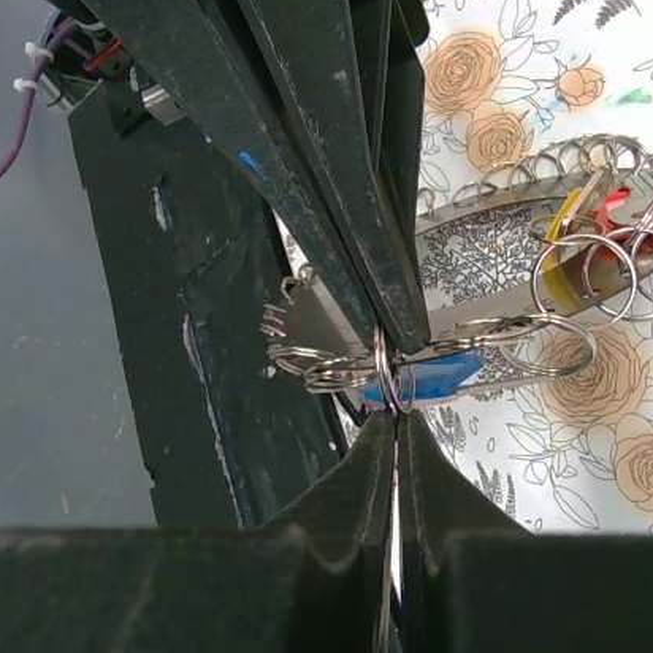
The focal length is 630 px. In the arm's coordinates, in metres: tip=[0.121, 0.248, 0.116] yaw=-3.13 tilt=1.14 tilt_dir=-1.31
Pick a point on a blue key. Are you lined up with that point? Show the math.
Blue key: pixel (436, 379)
Where the gripper would land, going straight down: (528, 442)
Offset right in the image ≈ 0.006 m (measured parallel to the ground, though from here the point appears left of the landing spot)
Offset up in the image ≈ 0.011 m
Image right, in the arm's axes = (cos(yaw), sin(yaw)) = (cos(-3.13), sin(-3.13)) = (-1.000, -0.012)
Image up, in the arm's axes = (-sin(yaw), cos(yaw)) = (0.012, -1.000)
Move = offset right × image right + offset up × image up = 0.006 × (-1.000, -0.012) + 0.011 × (0.012, -1.000) = (-0.006, -0.011) m
New position = tip + move = (0.121, 0.248) + (-0.006, -0.011) = (0.115, 0.237) m
Distance to move = √((-0.006)² + (-0.011)²) = 0.013 m
Lined up (within 0.02 m)? 0.013 < 0.02, so yes
